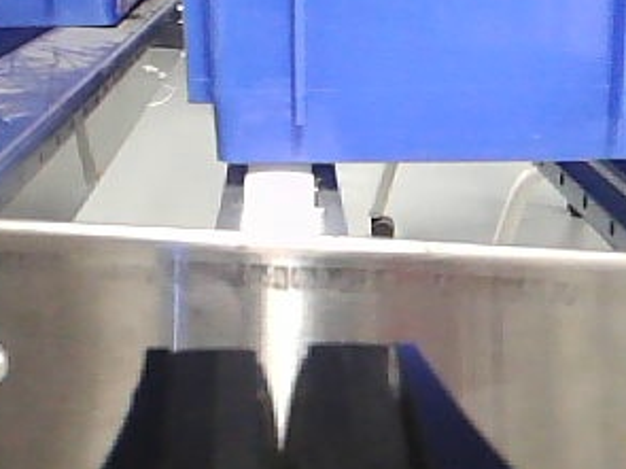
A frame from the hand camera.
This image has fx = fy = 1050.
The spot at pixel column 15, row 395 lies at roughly 8.2 inches from the camera.
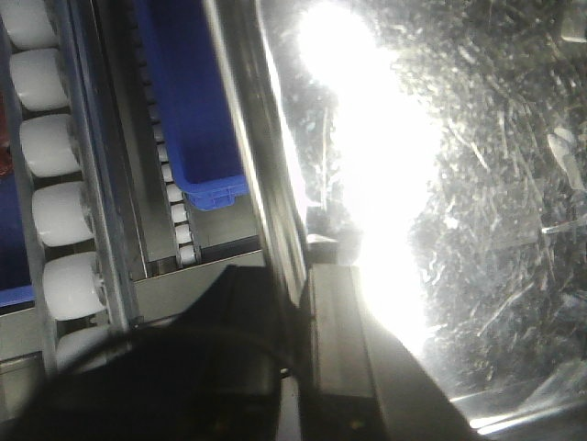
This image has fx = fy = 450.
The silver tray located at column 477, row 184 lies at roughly 5.9 inches from the camera.
